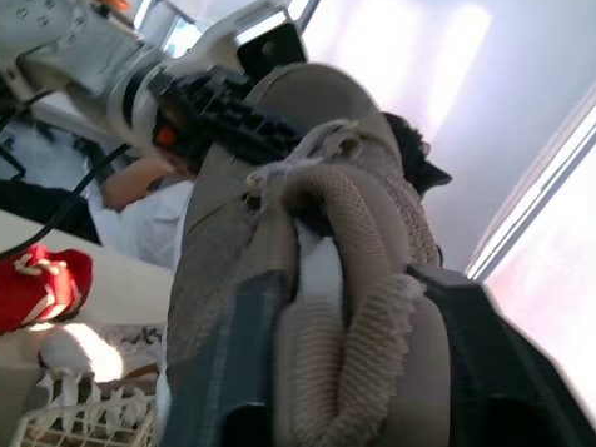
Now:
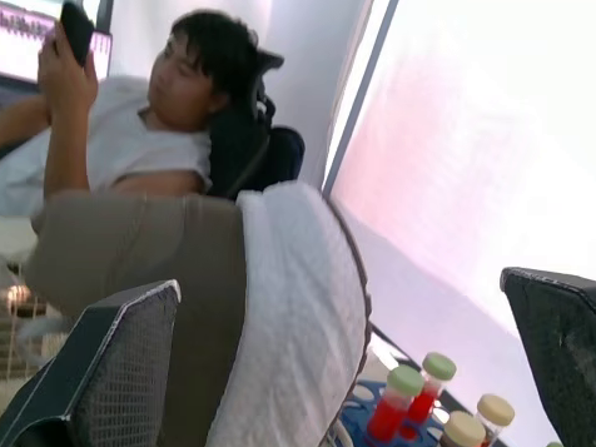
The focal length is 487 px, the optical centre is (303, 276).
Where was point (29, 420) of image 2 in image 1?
on the gripper
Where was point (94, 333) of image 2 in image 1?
on the gripper
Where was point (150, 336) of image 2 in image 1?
on the gripper
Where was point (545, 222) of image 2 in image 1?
out of view
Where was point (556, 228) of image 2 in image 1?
out of view
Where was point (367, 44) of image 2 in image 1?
[538, 190]
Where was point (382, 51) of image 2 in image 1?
[553, 202]
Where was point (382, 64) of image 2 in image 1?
[550, 214]
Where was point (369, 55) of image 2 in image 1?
[538, 201]
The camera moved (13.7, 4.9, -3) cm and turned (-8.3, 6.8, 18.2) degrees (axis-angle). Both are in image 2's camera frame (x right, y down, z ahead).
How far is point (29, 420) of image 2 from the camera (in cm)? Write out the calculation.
Match in image 1: it moves with the camera, so can't triangulate
Depth ≈ 6.0 cm
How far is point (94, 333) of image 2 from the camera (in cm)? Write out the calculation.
Match in image 1: it moves with the camera, so can't triangulate
Depth ≈ 7.4 cm
